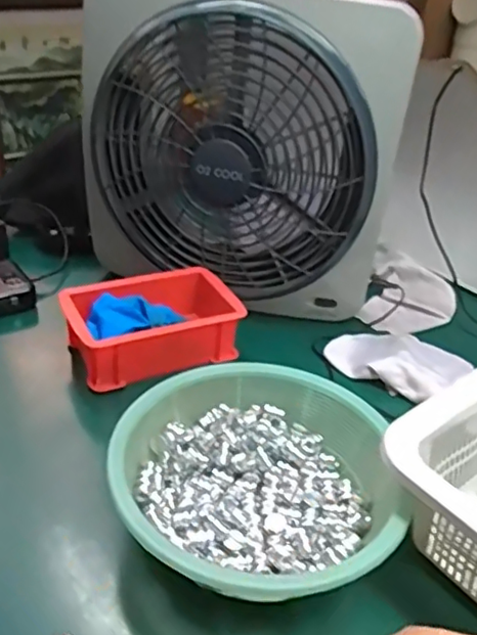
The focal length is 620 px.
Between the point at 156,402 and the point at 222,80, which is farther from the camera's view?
the point at 222,80

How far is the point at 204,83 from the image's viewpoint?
0.57 m

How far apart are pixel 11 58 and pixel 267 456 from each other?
160.9 cm

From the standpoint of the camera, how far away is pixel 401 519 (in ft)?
1.17

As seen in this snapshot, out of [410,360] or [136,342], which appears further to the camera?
[410,360]

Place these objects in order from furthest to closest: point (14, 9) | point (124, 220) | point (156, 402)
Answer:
1. point (14, 9)
2. point (124, 220)
3. point (156, 402)

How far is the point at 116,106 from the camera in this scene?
59.3cm

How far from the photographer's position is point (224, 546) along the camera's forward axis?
38.0 cm

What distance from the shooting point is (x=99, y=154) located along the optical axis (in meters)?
0.62

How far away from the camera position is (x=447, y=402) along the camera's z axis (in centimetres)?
40.1

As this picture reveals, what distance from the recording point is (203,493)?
409 millimetres

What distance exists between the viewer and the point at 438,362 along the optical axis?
57.9 centimetres

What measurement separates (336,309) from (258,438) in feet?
0.75

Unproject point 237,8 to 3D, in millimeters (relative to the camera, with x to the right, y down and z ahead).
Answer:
(-1, -268, 546)

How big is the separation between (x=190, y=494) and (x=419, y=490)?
0.14m

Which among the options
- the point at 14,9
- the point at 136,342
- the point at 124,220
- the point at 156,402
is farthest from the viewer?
the point at 14,9

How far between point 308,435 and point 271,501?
6.3 cm

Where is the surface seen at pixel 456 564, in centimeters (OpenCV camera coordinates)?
(13.7, 15.6, 38.5)

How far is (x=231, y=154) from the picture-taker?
0.56 m

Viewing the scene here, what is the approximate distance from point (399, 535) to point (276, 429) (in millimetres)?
140

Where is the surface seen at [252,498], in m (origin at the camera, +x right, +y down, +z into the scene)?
(0.010, 0.125, 0.421)

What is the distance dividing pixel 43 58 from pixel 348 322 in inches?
60.36

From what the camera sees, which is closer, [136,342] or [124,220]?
[136,342]
